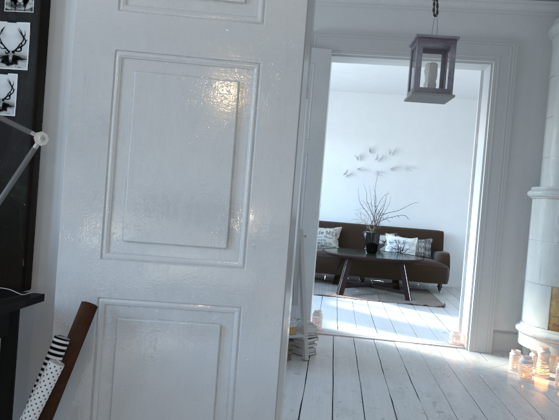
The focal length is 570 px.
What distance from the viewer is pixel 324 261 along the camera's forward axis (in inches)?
306

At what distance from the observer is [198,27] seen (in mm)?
1666

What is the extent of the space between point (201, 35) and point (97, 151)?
1.48 feet

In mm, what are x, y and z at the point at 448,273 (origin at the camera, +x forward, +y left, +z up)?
(7711, -2279, -853)

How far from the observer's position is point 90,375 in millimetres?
1669

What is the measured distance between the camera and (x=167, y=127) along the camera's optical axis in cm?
167

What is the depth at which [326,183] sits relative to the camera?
344 inches

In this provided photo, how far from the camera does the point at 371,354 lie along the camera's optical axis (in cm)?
426

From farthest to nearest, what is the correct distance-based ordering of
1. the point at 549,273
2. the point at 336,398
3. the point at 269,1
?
1. the point at 549,273
2. the point at 336,398
3. the point at 269,1

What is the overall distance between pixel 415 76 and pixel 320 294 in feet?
13.6

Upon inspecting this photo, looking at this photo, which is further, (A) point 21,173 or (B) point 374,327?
(B) point 374,327

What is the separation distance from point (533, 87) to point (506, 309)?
70.8 inches

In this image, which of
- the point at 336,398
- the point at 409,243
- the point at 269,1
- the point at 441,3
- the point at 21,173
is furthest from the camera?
the point at 409,243

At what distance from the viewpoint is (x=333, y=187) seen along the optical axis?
8735 mm

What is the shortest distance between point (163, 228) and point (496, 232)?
3.59 meters

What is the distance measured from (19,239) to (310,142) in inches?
124

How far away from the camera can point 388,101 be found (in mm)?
8642

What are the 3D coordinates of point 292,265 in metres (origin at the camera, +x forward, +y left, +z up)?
(1.98, -0.04, -0.19)

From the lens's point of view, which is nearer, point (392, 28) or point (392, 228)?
point (392, 28)

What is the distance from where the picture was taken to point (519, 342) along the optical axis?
438 cm

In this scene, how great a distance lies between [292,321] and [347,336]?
3.11ft

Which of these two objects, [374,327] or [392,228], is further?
[392,228]

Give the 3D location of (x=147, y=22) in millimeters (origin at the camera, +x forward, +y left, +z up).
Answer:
(1658, 381, 539)
